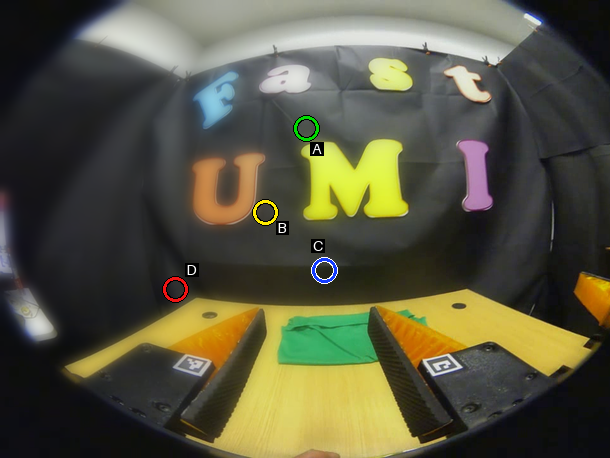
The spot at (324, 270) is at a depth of sixty-five centimetres.
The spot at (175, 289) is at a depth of sixty-eight centimetres.
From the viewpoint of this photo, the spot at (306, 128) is sixty-six centimetres away.
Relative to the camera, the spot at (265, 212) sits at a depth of sixty-eight centimetres.
